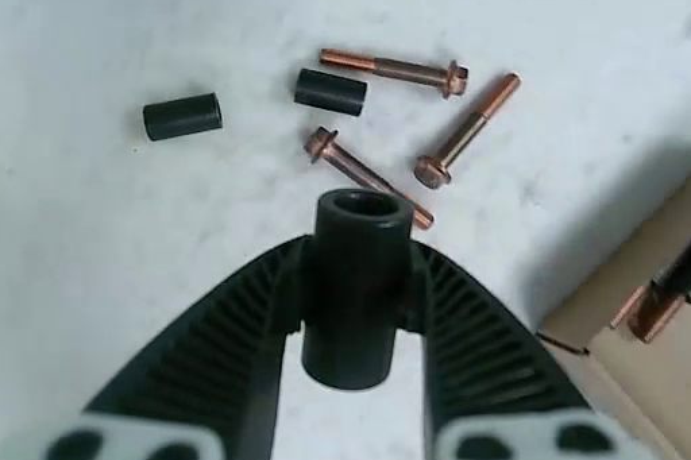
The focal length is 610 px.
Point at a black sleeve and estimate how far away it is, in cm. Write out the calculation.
Pixel: (358, 298)
Endpoints: (352, 390), (372, 190)
Apparent span = √((372 − 352)² + (390 − 190)²) = 201 px
Physical span ≈ 4.1 cm
Distance = focal length × physical span / apparent span = 610 × 4.1 / 201 = 12.4 cm
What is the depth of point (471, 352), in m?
0.094
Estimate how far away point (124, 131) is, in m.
0.283
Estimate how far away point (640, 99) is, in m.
0.315
